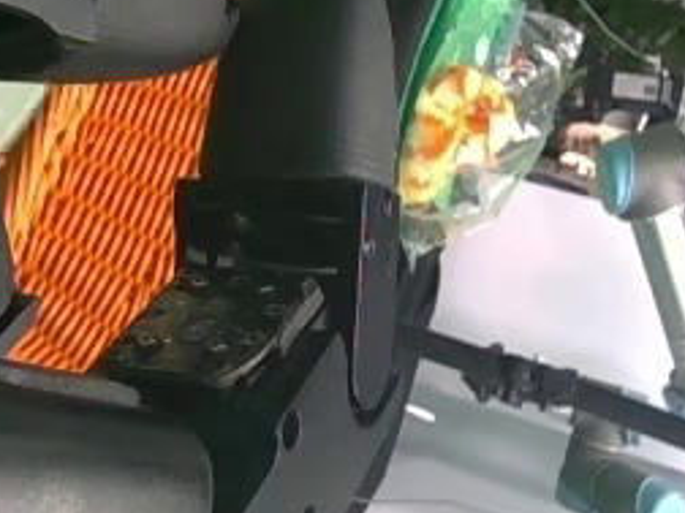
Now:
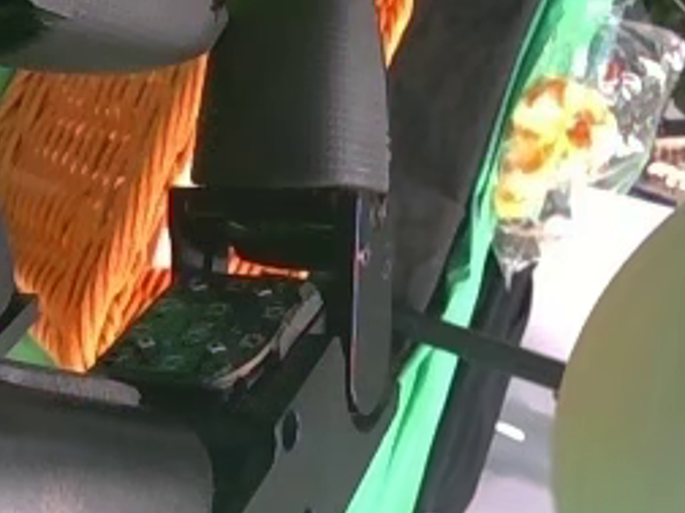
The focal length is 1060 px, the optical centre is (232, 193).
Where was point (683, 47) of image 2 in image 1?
[576, 36]
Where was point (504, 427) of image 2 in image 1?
[414, 409]
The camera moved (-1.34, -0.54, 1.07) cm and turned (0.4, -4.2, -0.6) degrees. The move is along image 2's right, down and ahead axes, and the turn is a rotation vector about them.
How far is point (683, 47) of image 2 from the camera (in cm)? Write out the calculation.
Match in image 1: (576, 36)
Lens distortion: small
Without the rotation = (576, 36) rotated by (-0.4, 4.2, 0.6) degrees = (665, 44)
Parallax in x = 665 - 683 = -18 px
Pixels from centre = 665 - 232 = 433 px
Depth = (focal length × move right - pixels from centre × move ahead) / parallax = (1060 × (-1.34) - 433 × 1.07) / (-18) = (-1420.4 - 463.31) / (-18) = -1883.71 / (-18) = 104.7 cm
